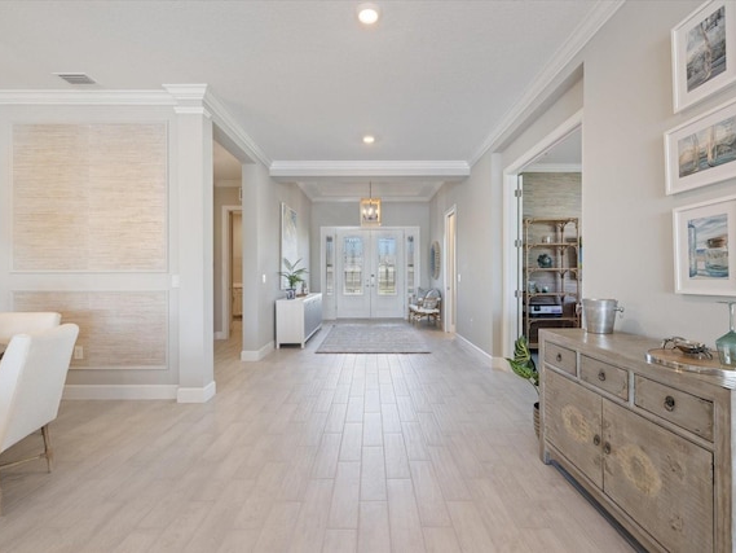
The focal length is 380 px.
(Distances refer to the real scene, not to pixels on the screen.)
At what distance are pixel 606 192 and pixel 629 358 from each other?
4.20ft

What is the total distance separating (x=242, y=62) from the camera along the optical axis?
9.65 feet

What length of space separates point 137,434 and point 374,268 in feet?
22.6

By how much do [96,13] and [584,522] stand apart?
3.97 meters

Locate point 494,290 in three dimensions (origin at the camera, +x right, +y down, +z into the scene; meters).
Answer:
(1.56, 0.17, 4.66)

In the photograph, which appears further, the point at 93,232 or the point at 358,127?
the point at 358,127

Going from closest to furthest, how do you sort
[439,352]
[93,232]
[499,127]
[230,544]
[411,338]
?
[230,544]
[93,232]
[499,127]
[439,352]
[411,338]

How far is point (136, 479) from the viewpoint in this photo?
217cm

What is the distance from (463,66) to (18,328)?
12.5 ft

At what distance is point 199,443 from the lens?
103 inches

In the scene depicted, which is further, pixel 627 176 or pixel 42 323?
pixel 42 323

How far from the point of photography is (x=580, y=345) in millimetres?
1902

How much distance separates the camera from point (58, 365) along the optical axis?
82.3 inches

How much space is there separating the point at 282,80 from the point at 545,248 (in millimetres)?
4707

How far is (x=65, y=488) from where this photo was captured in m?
2.08

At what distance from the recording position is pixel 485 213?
493cm

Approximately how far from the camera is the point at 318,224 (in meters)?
9.27

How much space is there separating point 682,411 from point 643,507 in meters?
0.48

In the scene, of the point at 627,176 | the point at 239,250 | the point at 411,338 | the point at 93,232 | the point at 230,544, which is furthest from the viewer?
the point at 239,250

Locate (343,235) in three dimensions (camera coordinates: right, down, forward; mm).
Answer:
(-597, -1018, 9282)

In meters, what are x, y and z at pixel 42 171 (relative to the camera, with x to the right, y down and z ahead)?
(-2.99, -0.96, 3.48)

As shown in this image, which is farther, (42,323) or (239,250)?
(239,250)

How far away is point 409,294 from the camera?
927cm
